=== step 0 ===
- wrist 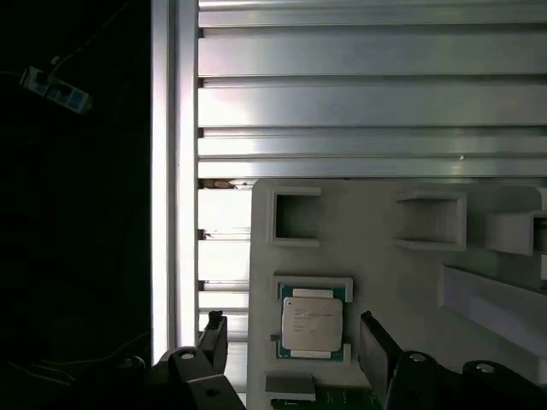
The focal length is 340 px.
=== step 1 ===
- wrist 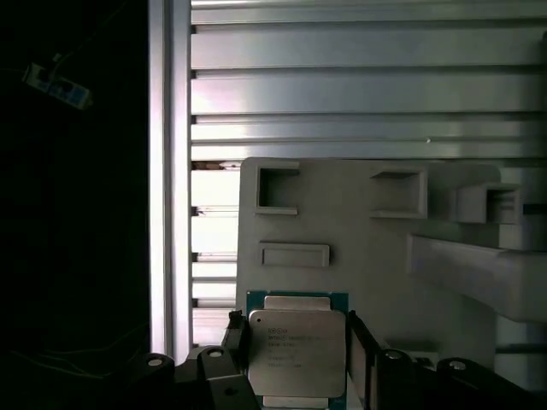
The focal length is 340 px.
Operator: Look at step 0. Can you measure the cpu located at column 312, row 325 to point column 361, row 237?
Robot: 7.3cm
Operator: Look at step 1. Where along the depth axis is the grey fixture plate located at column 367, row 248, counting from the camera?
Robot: 28.1cm
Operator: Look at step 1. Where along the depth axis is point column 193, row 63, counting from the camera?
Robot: 29.3cm
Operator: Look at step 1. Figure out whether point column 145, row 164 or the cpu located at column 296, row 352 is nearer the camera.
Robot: The cpu located at column 296, row 352
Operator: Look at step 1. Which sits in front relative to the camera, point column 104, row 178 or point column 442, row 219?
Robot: Point column 442, row 219
